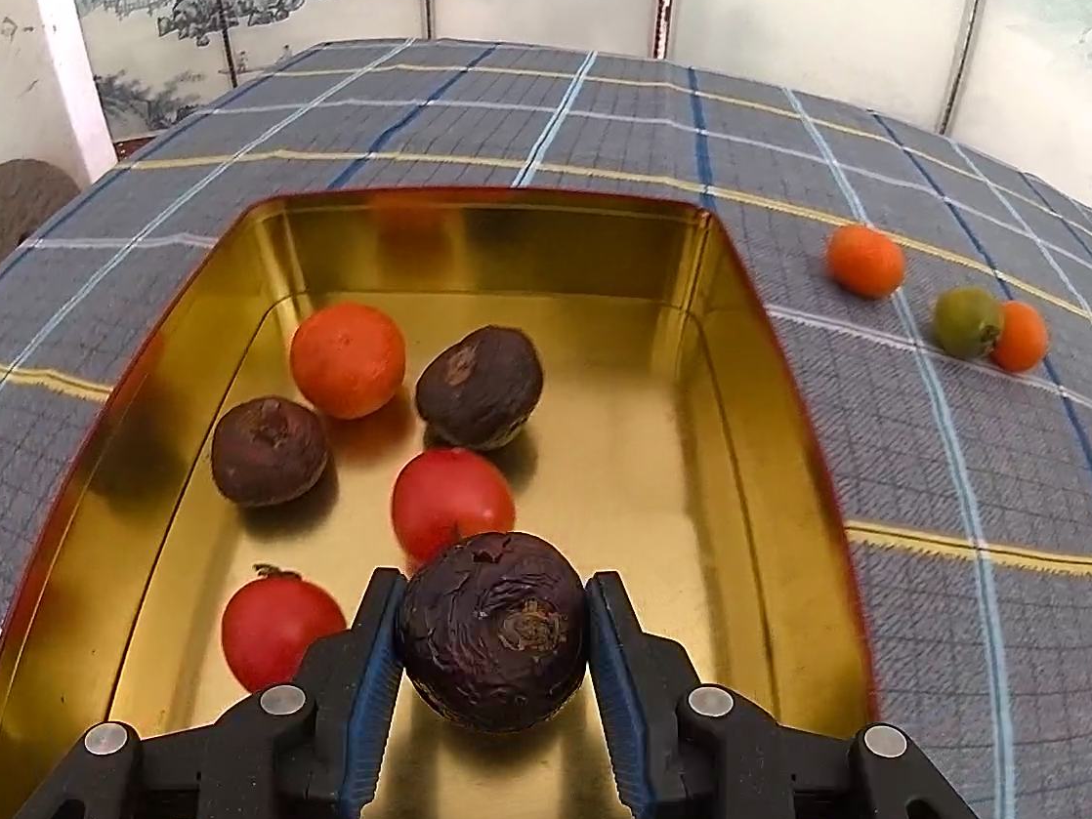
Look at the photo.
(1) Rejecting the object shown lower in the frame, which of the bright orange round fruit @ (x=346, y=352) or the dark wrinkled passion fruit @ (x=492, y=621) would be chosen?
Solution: the bright orange round fruit
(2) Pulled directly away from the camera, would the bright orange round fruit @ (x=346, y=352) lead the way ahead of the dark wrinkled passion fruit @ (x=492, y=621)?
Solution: yes
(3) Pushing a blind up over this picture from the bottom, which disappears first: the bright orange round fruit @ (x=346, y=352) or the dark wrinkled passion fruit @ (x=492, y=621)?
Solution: the dark wrinkled passion fruit
